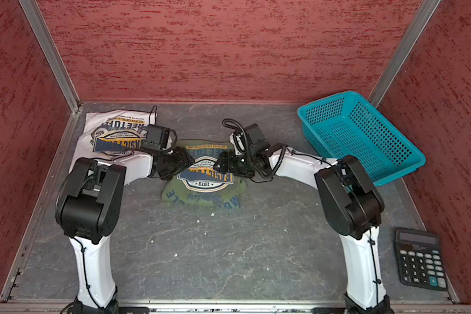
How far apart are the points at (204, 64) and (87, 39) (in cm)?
40.7
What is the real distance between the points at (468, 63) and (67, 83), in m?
1.273
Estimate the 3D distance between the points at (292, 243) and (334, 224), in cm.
32.3
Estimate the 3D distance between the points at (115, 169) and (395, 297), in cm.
79.0
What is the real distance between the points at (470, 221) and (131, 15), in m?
1.113
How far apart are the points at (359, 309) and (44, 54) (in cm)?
116.1
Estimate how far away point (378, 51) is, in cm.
109.6
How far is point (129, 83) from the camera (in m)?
1.199
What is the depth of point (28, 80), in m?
0.964
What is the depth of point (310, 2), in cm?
94.7
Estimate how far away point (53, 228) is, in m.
0.910
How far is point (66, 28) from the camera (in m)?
1.015
